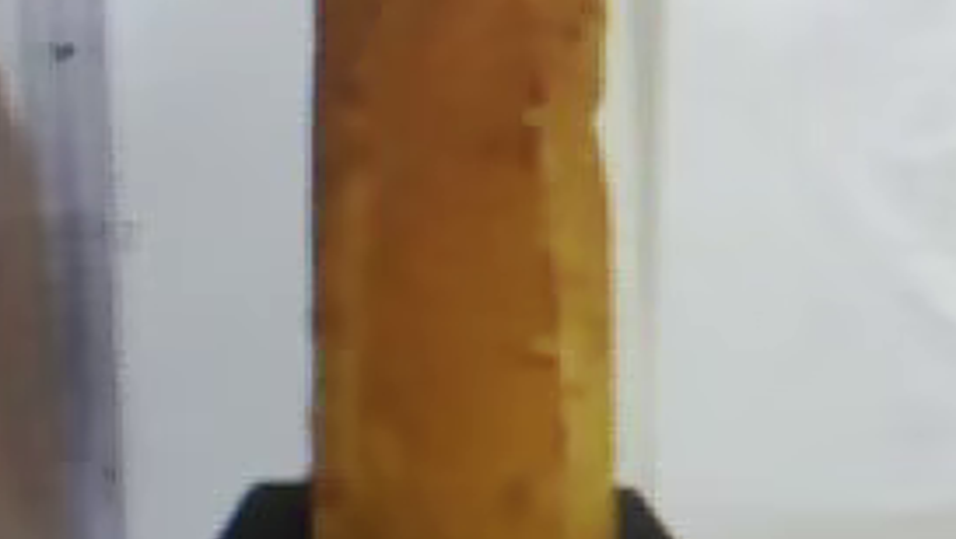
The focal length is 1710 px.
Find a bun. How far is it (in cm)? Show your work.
Pixel: (463, 299)
Endpoints: (316, 369), (611, 369)
Apparent size = 611 - 316 = 295 px
Real size ~ 1.7 cm
Distance from the camera = focal length * real size / apparent size = 1710 * 1.7 / 295 = 9.9 cm
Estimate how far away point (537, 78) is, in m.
0.102
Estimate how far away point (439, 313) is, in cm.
9.9
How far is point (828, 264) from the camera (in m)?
0.290
